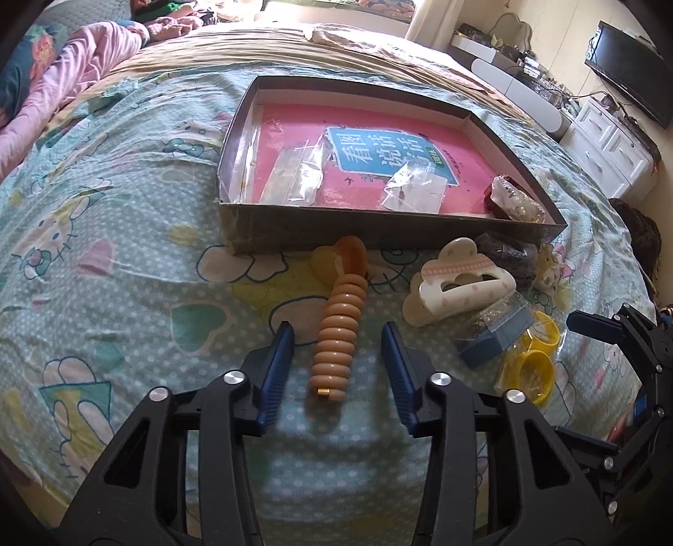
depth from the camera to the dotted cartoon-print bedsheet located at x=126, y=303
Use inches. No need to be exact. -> Approximately 4 in.
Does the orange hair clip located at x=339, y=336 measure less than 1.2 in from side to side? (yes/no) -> yes
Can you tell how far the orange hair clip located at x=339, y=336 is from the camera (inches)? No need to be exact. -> Somewhere near 4 in.
